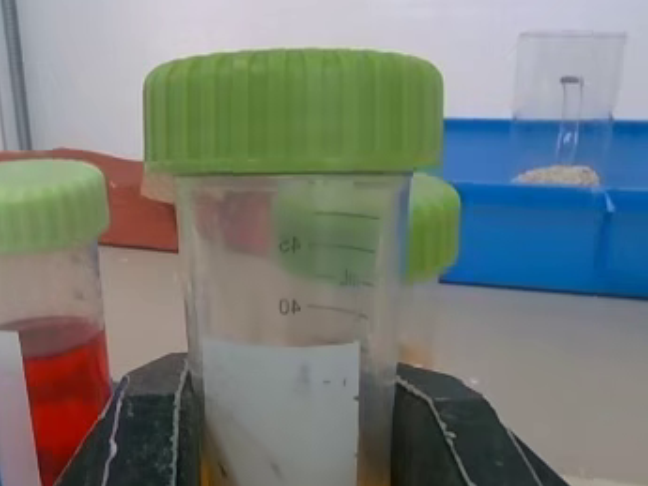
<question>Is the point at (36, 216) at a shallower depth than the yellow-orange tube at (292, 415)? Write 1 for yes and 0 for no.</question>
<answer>0</answer>
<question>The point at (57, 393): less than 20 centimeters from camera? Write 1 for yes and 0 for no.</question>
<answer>1</answer>
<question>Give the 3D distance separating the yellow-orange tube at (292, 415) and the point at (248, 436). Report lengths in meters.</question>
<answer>0.005 meters.</answer>
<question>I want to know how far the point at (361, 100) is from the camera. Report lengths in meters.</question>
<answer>0.071 meters.</answer>
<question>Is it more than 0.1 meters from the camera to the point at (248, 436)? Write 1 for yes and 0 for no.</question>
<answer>0</answer>
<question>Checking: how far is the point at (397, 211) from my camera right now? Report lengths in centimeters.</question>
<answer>7.9 centimeters.</answer>
